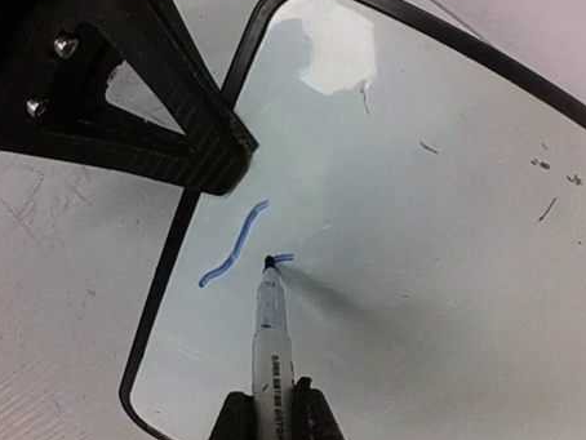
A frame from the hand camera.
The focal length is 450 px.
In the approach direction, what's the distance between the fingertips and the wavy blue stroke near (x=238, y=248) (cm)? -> 5.4
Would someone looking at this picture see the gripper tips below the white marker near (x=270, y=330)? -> yes
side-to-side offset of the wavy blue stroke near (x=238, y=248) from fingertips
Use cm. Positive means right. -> -1.3
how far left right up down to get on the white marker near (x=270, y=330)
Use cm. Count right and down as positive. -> -0.3, -1.2
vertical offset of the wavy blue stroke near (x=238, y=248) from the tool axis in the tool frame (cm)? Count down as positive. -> -1.0
